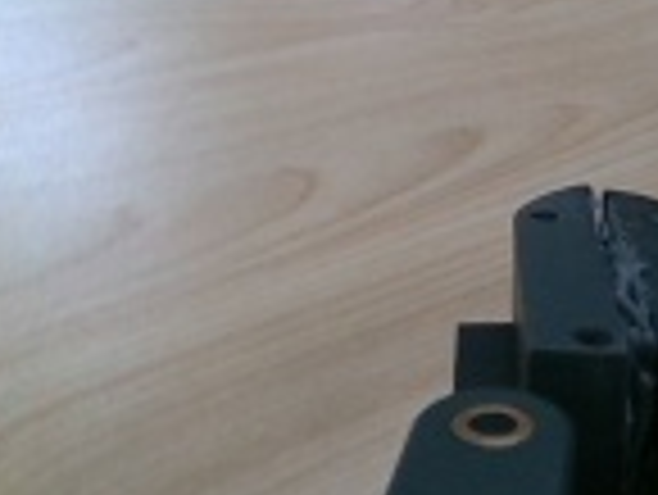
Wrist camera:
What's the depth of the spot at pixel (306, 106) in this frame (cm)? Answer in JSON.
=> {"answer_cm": 25.6}
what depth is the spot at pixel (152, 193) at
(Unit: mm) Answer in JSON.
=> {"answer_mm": 225}
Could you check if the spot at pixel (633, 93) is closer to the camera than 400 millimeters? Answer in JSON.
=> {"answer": true}
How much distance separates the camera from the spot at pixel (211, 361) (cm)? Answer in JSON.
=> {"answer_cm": 19.2}
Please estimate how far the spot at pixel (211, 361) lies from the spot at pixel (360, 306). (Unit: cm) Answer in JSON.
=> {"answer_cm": 3.3}
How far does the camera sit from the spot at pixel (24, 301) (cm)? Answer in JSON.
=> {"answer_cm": 19.7}
